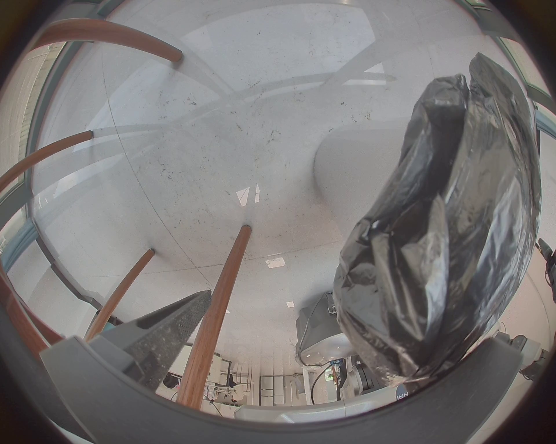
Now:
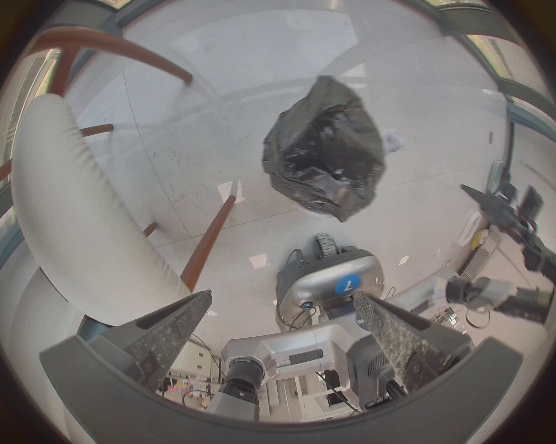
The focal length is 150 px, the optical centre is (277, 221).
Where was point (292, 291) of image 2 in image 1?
[319, 346]
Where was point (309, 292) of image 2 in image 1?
[340, 350]
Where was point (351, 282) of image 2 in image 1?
hidden
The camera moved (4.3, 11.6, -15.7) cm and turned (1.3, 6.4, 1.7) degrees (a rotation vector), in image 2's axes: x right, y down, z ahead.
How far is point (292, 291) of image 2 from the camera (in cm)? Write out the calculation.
Match in image 1: (319, 346)
Lens distortion: too large to triangulate
Depth by eye ≈ 50.0 cm
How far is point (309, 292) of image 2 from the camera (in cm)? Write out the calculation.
Match in image 1: (340, 350)
Lens distortion: too large to triangulate
Depth by eye ≈ 47.8 cm
